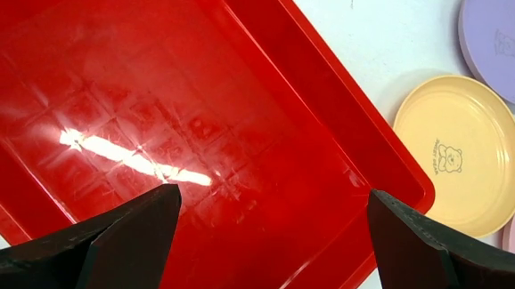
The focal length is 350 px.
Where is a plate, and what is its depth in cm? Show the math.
Location: (454, 125)
Opposite edges: (437, 77), (495, 231)
Size in the image = √((495 - 437)² + (231 - 77)²) = 165 px
Actual size ≈ 19.7 cm
Distance = focal length × actual size / size in the image = 350 × 19.7 / 165 = 41.8 cm
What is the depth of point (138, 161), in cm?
32.9
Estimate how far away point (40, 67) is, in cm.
31.6
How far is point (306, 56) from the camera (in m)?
0.333
